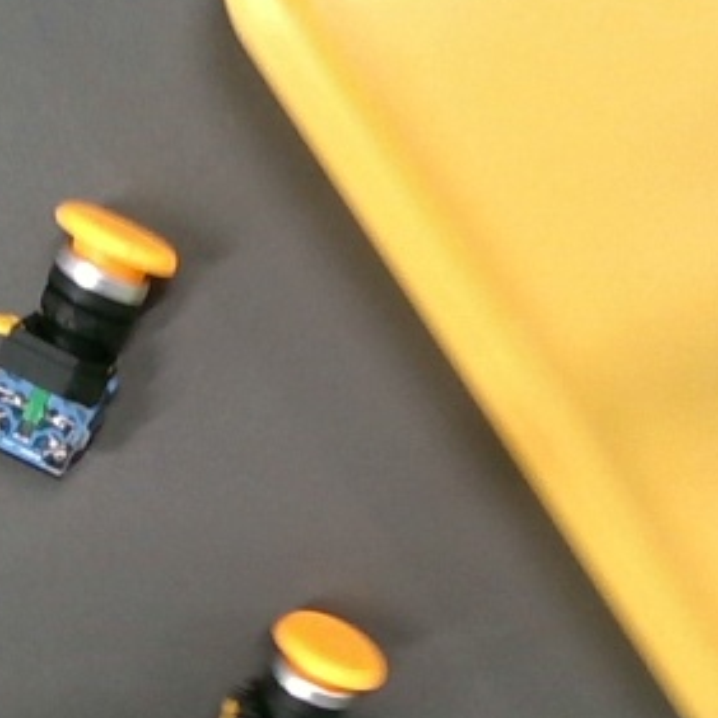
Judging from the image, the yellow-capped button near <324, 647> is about 4.1 centimeters long.
